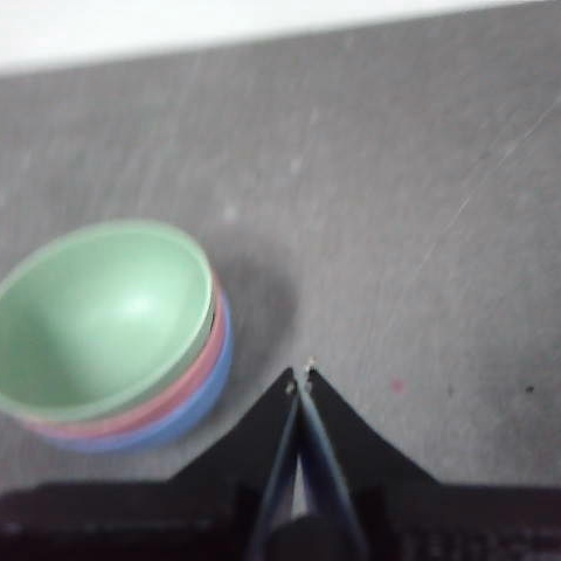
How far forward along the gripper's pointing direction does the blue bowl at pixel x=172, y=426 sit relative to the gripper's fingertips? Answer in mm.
153
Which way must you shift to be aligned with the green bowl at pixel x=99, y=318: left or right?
left
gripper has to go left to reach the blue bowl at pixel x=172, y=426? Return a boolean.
True
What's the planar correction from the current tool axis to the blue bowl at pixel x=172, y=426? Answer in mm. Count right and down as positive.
[-78, 128]
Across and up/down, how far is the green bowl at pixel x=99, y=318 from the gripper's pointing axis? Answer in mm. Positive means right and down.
[-155, 105]
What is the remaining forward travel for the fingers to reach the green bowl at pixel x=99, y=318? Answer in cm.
25.7
